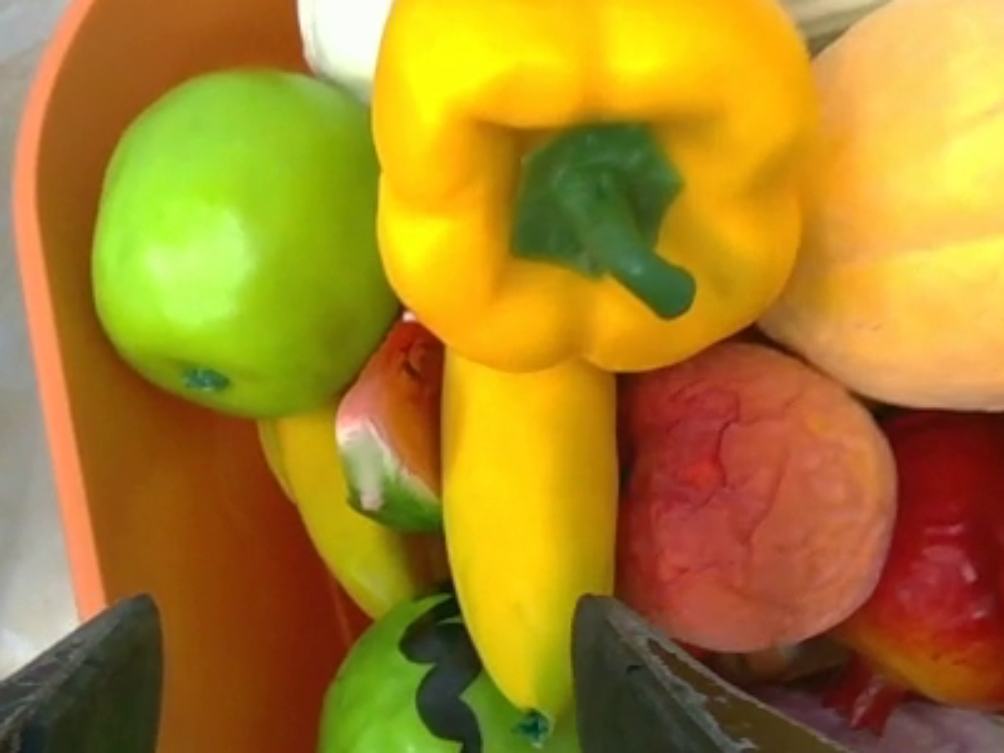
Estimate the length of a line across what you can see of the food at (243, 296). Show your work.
True span ≈ 7.9 cm
Endpoints: (213, 73), (260, 417)
Span in pixels = sqrt((260 - 213)^2 + (417 - 73)^2) = 347 px
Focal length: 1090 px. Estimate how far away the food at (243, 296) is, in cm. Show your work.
Depth = focal length * true span / span in pixels = 1090 * 7.9 / 347 = 24.8 cm
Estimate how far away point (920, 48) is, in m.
0.18
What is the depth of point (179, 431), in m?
0.28
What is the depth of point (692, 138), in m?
0.16
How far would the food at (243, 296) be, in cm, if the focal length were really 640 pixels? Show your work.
Depth = focal length * true span / span in pixels = 640 * 7.9 / 347 = 14.6 cm
